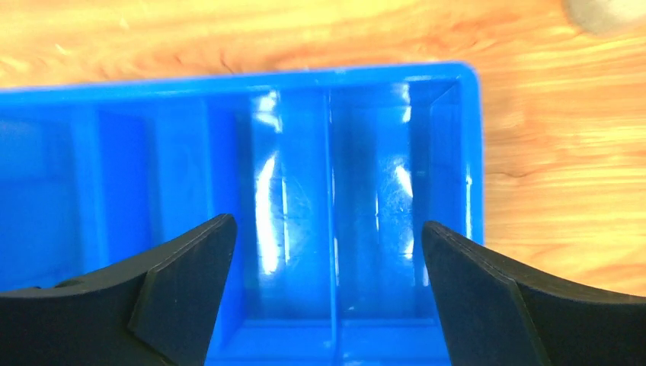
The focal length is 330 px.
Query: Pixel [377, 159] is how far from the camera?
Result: ~27.6 cm.
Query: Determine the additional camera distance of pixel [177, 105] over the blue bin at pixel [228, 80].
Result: ~3.6 cm.
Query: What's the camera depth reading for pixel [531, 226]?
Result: ~27.0 cm.
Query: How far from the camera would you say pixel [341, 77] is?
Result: ~19.7 cm.
